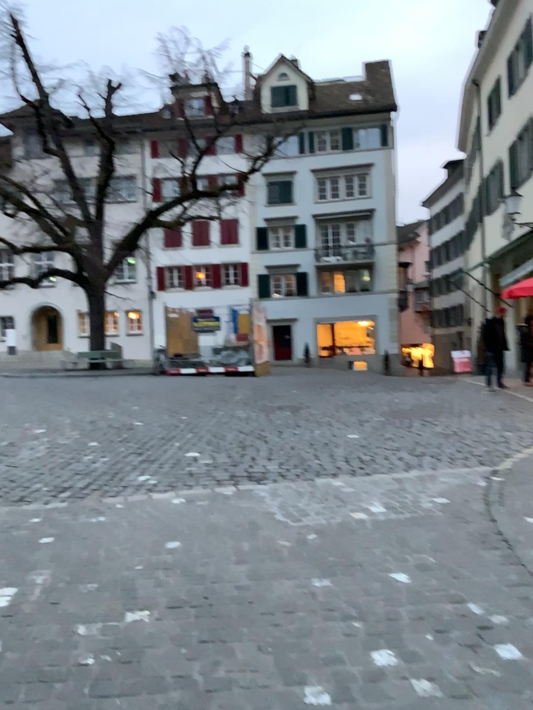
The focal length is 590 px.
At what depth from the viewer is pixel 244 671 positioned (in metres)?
2.28

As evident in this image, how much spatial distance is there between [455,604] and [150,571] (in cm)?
159

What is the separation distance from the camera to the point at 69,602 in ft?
9.52

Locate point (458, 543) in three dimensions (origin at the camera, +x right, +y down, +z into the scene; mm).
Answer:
(1163, 1186, 3582)

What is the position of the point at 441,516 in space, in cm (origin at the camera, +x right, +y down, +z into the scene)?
(121, 116, 407)

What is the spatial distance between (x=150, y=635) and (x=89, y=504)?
207cm

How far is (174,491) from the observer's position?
15.7ft

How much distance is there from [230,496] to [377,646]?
2286 millimetres

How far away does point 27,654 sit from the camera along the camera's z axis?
2428 mm

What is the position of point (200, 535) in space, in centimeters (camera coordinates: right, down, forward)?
(-42, 120, 380)

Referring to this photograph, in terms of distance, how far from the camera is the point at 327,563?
131 inches

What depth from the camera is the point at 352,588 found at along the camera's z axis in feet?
9.88

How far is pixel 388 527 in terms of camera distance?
390 cm

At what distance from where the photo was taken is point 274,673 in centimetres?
226

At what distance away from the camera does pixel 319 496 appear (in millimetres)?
4578
